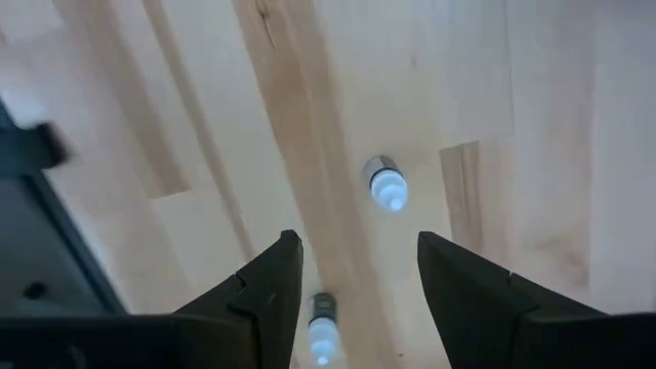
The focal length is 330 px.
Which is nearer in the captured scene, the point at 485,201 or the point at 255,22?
the point at 255,22

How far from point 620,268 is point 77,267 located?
1.217ft

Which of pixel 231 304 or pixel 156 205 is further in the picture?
pixel 156 205

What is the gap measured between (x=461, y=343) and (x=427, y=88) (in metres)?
0.141

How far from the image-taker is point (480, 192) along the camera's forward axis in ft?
0.670

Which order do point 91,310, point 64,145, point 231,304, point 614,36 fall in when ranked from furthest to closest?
point 91,310 > point 64,145 > point 614,36 > point 231,304

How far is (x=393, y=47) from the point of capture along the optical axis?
176 millimetres

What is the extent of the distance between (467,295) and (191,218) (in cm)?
18.3

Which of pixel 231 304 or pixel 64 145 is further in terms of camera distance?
pixel 64 145

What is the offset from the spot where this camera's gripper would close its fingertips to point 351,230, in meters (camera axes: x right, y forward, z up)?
(0.003, 0.106, -0.009)

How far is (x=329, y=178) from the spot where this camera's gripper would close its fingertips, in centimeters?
9.7

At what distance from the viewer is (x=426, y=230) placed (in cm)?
21.4

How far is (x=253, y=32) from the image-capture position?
0.174m

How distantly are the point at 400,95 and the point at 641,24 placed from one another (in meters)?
0.126

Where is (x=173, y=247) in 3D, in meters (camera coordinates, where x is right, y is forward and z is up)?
(-0.104, 0.221, -0.040)

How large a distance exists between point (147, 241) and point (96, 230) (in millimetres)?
33

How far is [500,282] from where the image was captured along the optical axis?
6.9 centimetres

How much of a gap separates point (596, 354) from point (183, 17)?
0.662ft

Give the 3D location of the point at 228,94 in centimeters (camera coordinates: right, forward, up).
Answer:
(-5.7, 18.5, 5.1)

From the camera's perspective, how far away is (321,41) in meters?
0.175

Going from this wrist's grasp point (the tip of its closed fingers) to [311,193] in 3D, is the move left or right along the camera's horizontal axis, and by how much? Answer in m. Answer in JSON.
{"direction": "left", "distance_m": 0.022}

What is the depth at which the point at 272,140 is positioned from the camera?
0.195 meters

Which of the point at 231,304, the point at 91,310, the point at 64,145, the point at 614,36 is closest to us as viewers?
the point at 231,304

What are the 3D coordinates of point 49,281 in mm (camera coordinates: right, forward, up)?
(-196, 231, -66)

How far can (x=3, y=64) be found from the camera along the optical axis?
0.180 m

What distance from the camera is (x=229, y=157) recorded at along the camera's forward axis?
19.8 centimetres

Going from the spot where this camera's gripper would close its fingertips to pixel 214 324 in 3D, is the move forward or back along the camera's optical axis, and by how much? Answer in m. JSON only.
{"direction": "back", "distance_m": 0.065}
